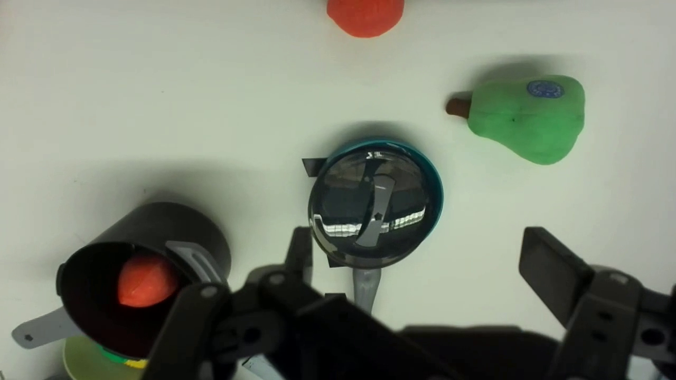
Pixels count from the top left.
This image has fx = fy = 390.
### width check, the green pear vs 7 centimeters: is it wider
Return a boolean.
False

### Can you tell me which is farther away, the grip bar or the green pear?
The grip bar.

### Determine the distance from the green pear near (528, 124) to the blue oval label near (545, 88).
~2.8 centimeters.

